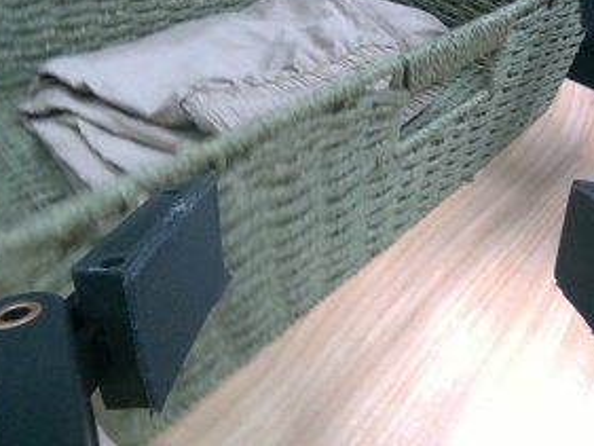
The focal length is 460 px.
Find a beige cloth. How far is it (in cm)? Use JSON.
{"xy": [125, 100], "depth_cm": 26.4}
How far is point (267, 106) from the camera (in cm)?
26.7
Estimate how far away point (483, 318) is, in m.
0.237
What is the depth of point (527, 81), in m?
0.299
